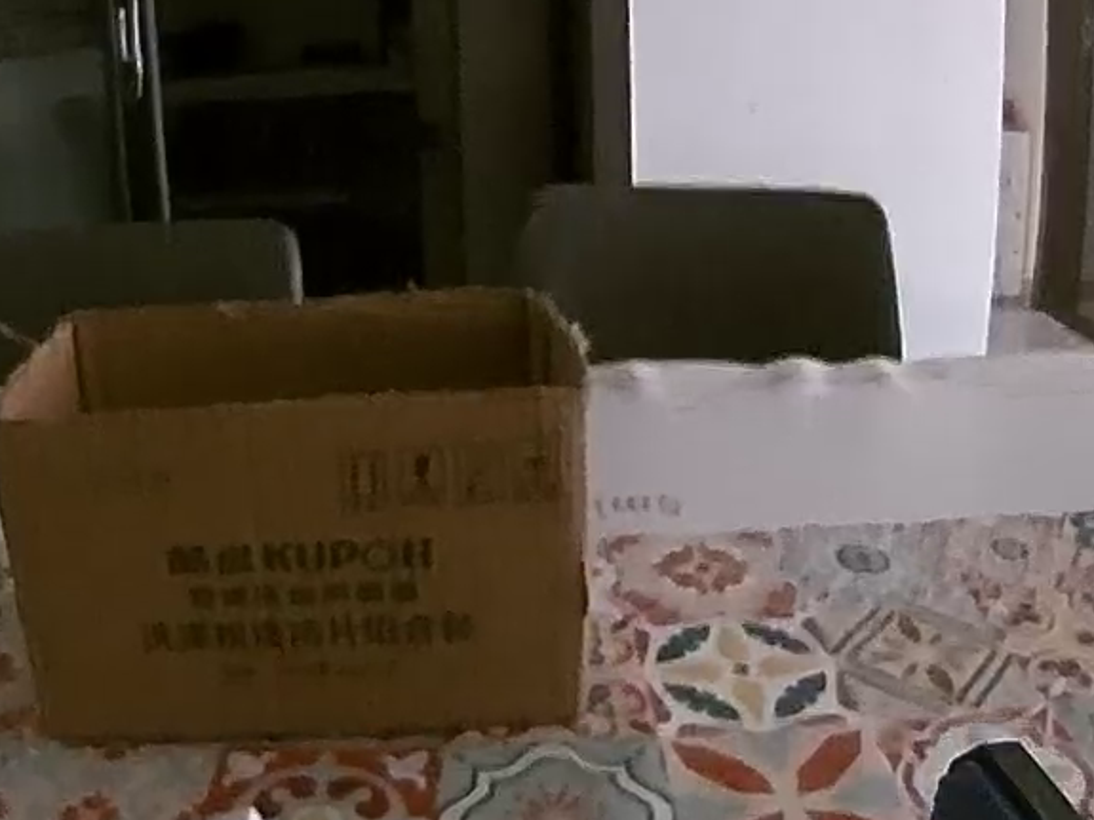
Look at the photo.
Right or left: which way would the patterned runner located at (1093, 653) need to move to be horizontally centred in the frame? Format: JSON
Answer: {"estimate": "left"}
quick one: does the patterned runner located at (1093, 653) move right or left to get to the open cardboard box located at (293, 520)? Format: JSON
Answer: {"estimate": "left"}
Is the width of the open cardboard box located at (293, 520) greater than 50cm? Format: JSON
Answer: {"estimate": false}
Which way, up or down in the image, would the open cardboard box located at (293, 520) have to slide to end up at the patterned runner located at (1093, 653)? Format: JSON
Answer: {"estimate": "down"}
